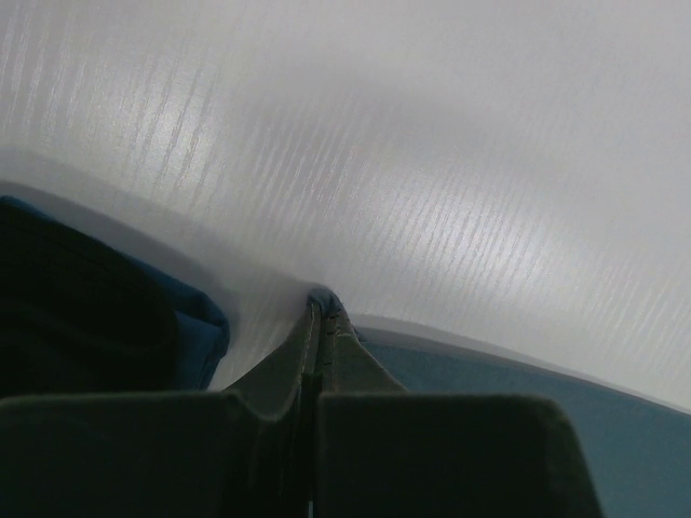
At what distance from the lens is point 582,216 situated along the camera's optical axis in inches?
6.33

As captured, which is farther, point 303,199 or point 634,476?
point 634,476

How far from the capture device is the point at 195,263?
0.141 m

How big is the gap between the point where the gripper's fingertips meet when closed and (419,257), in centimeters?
3.9

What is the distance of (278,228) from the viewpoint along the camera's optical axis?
14.2cm

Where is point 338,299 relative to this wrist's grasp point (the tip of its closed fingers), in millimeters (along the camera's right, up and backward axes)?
(3, 6, -1)

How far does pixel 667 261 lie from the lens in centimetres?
17.3

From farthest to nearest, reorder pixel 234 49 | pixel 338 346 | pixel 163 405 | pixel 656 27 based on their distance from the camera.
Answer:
1. pixel 656 27
2. pixel 234 49
3. pixel 338 346
4. pixel 163 405

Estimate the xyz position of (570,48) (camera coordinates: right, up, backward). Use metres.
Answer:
(0.076, 0.074, -0.144)

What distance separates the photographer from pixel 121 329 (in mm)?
109

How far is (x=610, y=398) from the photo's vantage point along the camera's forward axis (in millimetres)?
185

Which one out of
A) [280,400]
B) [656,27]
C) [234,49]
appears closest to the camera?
[280,400]

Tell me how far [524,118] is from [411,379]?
4.11 inches

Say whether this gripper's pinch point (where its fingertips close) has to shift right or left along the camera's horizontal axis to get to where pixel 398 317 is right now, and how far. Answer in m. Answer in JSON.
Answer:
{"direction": "right", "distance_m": 0.025}

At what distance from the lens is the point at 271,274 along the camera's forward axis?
5.75 inches

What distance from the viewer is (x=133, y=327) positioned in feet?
0.360

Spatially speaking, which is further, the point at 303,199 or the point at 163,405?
the point at 303,199

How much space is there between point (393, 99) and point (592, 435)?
0.555 feet

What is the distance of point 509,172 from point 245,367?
11.8 cm

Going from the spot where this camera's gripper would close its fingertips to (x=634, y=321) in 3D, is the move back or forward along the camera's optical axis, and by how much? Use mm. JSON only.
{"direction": "forward", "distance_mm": 28}

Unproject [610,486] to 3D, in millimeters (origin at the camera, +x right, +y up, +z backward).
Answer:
(124, -105, -198)

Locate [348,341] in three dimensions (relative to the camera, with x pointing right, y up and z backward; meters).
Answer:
(0.000, -0.019, -0.105)

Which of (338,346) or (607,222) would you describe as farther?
(607,222)

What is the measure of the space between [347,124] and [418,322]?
0.076 metres

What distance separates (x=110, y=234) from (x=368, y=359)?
9.5 cm

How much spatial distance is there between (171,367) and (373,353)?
0.238 ft

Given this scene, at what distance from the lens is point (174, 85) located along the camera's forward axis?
12.6cm
